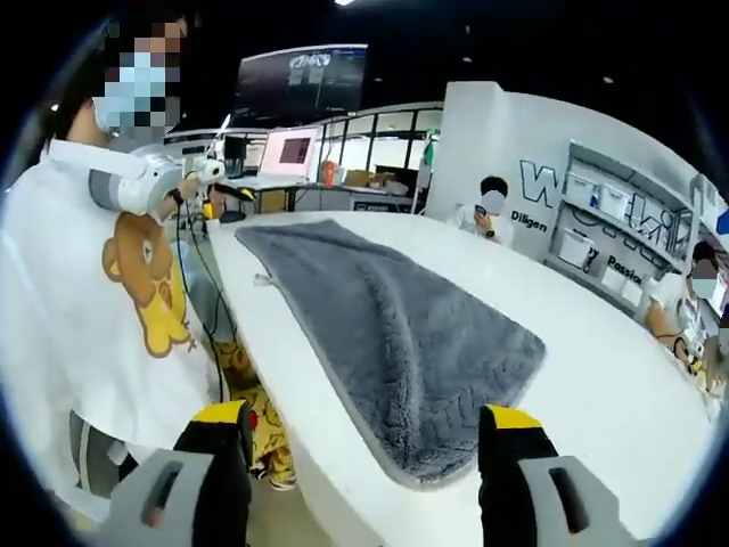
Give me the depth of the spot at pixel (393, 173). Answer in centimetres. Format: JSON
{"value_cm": 371.4}
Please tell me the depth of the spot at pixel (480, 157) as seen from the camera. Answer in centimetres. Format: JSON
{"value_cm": 224.1}
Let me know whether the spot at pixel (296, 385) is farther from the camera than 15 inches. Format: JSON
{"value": false}
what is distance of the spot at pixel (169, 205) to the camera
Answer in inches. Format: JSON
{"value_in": 18.9}
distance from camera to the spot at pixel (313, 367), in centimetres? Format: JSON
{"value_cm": 23.2}
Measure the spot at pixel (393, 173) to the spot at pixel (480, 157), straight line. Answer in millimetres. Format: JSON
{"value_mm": 1765}
